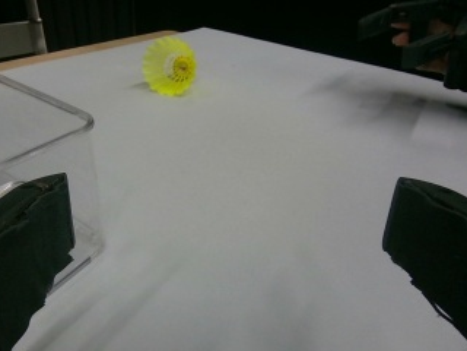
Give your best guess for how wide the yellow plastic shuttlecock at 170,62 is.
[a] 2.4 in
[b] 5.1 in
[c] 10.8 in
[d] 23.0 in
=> a
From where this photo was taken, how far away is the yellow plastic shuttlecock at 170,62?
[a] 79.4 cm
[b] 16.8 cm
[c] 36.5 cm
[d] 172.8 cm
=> c
